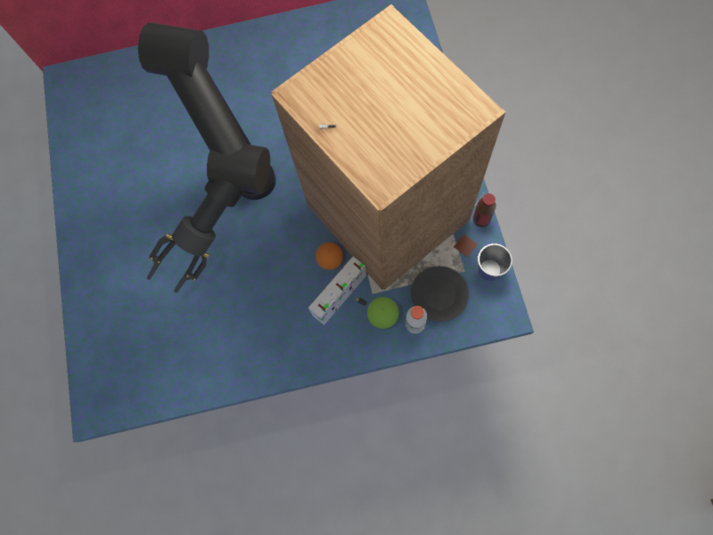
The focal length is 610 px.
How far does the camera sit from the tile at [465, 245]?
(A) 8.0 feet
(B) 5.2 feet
(B)
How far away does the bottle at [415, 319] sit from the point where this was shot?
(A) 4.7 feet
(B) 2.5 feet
(A)
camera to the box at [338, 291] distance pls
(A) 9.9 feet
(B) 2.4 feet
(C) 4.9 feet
(C)
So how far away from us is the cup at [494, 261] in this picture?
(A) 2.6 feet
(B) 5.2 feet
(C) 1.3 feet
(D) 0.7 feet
(B)
